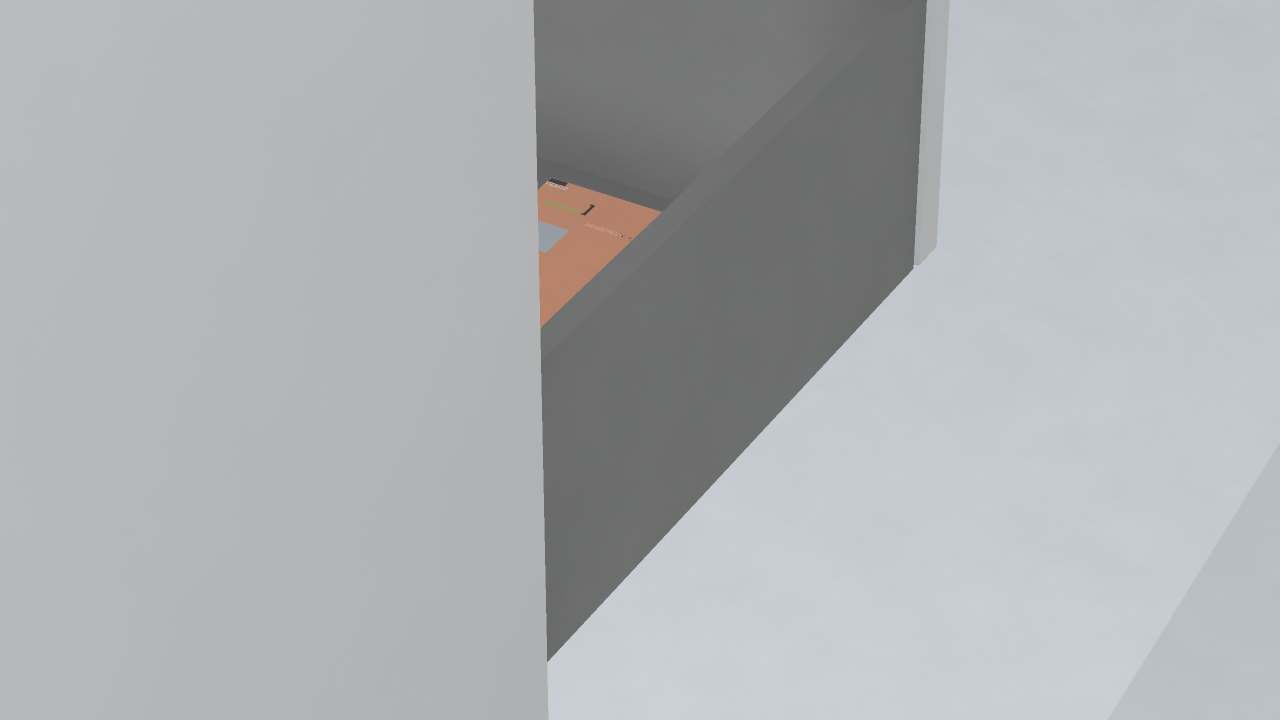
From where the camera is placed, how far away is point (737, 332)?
3.552 feet

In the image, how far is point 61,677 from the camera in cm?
78.8

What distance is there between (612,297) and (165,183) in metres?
0.253

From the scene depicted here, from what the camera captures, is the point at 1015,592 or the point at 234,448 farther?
the point at 1015,592

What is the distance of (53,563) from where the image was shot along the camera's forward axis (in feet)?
2.532

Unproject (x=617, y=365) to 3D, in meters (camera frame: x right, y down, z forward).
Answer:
(-0.006, 0.001, 1.018)

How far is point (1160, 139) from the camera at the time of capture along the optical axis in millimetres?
3464

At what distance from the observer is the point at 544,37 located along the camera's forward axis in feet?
3.969

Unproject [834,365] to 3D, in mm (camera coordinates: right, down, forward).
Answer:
(164, 5, 3177)

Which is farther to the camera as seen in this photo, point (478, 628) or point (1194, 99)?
point (1194, 99)

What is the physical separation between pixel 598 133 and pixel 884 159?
0.118 meters

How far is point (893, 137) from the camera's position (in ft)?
3.749

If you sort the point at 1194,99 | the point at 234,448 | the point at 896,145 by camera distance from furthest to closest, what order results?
the point at 1194,99
the point at 896,145
the point at 234,448

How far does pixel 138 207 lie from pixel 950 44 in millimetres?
2883

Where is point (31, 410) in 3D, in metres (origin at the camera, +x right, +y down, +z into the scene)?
(-0.121, 0.010, 0.748)

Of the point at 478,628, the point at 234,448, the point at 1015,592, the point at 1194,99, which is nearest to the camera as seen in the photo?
the point at 234,448

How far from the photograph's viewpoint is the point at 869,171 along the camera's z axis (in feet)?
3.721

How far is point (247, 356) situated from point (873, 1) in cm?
37.0

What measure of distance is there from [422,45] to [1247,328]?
2.445 meters

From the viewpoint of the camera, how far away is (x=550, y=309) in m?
1.123

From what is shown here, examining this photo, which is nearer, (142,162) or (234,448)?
(142,162)

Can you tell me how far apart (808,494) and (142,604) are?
7.344ft

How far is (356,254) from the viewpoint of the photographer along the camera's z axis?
33.24 inches
